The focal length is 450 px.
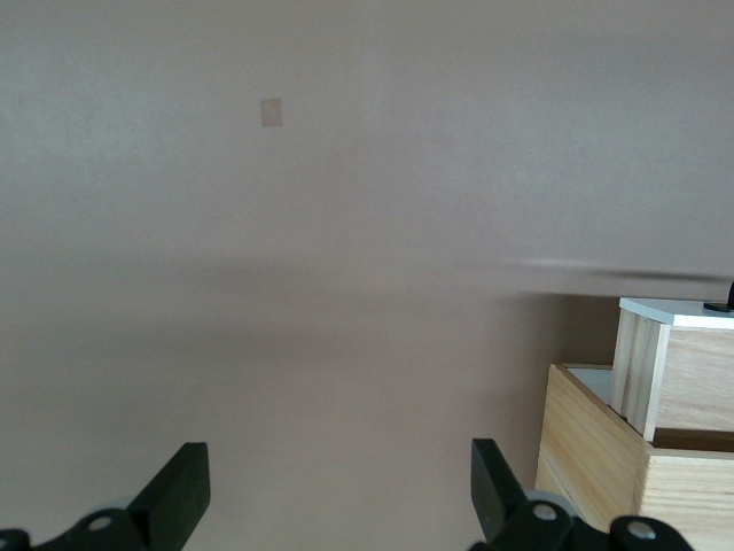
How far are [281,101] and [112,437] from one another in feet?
1.543

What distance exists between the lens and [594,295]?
0.526 meters

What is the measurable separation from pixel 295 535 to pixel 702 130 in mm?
700

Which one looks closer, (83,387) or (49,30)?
(49,30)

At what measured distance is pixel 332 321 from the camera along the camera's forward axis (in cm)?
53.6

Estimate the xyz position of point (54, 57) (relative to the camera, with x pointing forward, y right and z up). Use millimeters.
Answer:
(484, -347, 244)

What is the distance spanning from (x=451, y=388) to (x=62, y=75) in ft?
1.878

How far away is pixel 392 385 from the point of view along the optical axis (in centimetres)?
55.0

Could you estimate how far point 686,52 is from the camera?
47.4cm

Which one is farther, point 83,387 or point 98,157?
point 83,387

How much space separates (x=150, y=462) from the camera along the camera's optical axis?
57.4 cm

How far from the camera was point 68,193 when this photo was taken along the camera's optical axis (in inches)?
20.13

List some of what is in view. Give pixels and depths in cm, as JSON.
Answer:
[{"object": "cabinet", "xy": [596, 448], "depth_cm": 41.4}]

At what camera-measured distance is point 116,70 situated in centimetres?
48.5

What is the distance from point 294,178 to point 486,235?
0.756ft

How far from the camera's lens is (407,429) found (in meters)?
0.561

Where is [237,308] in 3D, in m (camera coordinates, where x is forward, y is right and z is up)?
(0.534, -0.159, -0.033)

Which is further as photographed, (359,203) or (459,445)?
(459,445)
